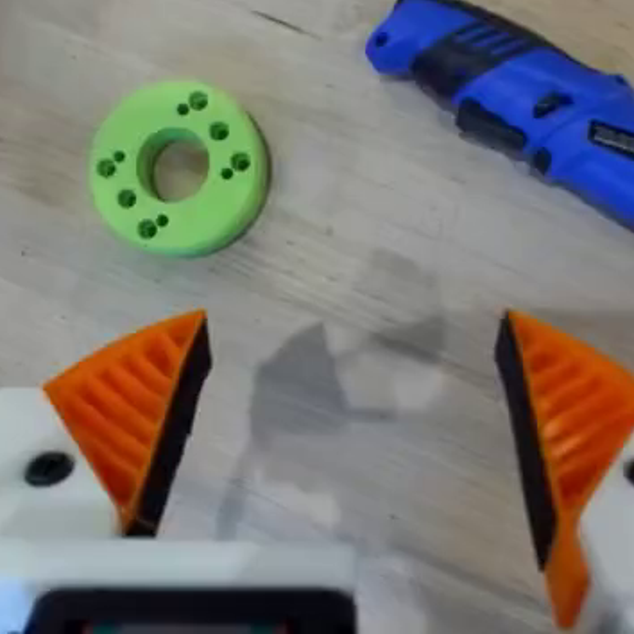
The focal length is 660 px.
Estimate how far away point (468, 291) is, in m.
0.329
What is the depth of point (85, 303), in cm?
35.0
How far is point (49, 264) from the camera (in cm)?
35.4
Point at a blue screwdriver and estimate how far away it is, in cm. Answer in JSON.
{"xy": [582, 128], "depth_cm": 27.3}
